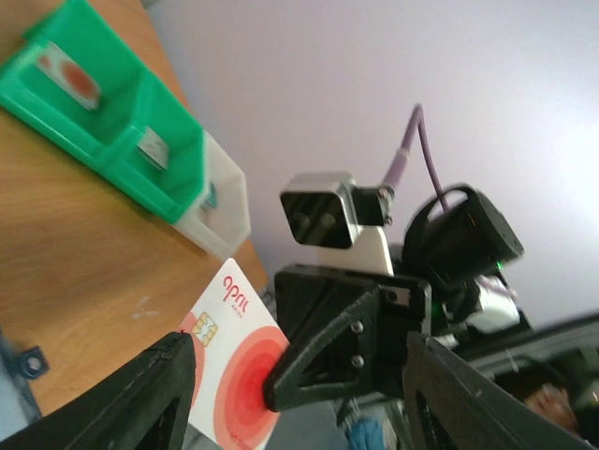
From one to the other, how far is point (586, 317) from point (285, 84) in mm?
720

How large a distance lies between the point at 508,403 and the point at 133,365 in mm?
70

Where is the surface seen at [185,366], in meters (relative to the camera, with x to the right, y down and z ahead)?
(-0.030, 0.038, 0.098)

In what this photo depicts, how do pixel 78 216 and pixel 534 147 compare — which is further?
pixel 534 147

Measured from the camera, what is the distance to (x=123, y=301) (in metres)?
0.402

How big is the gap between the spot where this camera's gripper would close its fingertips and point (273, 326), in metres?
0.073

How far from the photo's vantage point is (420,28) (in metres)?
0.683

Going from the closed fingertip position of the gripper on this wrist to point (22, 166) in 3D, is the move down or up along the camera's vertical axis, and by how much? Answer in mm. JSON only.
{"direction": "up", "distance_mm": 89}

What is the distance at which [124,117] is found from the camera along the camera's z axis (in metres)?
0.434

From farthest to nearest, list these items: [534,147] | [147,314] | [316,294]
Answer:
[534,147], [147,314], [316,294]

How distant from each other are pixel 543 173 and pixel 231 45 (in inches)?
26.08

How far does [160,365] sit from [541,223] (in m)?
0.756

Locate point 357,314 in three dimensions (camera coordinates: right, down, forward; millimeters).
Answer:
(32, 49, 196)

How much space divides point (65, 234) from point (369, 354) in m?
0.326

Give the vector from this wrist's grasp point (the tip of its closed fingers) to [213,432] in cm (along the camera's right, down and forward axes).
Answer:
(-3.2, 4.5, 4.2)

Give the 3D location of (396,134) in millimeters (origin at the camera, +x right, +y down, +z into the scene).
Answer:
(196, -172, 719)

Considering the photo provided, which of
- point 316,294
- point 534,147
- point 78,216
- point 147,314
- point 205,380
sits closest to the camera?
point 205,380

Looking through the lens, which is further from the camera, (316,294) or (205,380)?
(316,294)

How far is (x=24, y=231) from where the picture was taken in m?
0.332

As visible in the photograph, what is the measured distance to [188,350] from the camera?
0.095 m

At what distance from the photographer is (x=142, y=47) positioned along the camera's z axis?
27.18 inches

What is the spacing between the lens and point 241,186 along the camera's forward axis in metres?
0.653

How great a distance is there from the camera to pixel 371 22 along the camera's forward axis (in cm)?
70.6

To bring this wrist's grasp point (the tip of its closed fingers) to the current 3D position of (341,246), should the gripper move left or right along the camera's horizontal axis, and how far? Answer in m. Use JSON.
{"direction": "right", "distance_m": 0.025}

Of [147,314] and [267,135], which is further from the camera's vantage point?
[267,135]

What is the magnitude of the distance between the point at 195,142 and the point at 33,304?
13.07 inches

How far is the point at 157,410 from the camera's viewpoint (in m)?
0.081
